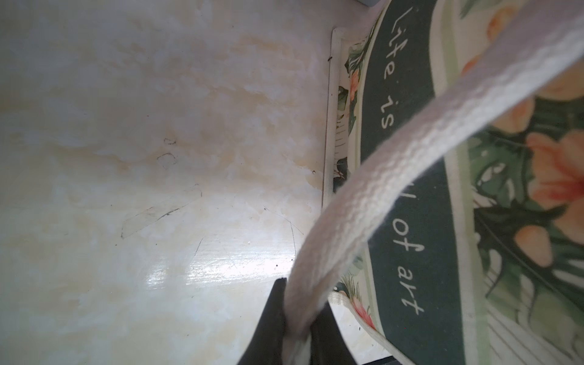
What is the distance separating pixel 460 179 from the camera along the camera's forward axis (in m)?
0.10

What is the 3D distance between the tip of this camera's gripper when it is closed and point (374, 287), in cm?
8.7

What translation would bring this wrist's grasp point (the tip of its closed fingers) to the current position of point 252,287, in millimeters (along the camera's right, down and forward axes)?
(-44, 59, 116)

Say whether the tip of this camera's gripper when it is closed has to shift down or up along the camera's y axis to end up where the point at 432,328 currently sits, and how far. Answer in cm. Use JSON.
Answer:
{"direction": "down", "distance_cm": 3.2}

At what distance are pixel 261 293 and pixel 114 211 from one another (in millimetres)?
150

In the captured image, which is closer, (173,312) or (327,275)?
(327,275)

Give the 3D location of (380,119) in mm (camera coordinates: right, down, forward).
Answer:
(60, -36, 143)

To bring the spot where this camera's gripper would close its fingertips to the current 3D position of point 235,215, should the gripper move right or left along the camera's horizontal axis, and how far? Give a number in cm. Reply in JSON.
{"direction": "left", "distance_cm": 5.8}

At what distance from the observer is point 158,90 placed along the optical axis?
0.17 m

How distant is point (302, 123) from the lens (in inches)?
8.74

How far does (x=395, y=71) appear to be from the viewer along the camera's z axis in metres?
0.13

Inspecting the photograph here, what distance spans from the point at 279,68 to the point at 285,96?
0.03 metres

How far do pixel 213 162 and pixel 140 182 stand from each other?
0.06 m

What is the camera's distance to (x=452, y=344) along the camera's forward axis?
10.8 centimetres

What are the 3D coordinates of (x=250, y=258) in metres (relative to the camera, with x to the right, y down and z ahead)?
(-0.045, 0.081, 0.208)

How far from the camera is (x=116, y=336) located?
170 mm

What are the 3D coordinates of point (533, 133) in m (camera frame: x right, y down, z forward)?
(0.085, -0.014, 0.073)

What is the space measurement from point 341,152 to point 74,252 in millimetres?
249

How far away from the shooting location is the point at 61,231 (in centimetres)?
15.5

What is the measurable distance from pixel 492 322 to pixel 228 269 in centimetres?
19.1

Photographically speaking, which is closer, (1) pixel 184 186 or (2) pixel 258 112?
(1) pixel 184 186

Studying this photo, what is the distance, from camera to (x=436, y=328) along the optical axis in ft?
0.38

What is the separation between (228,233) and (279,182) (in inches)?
2.72

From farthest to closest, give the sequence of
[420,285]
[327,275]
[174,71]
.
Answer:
[174,71] → [420,285] → [327,275]

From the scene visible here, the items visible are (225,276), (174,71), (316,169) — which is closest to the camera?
(174,71)

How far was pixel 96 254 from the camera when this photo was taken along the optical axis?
0.535 feet

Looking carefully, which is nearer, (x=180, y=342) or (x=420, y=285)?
(x=420, y=285)
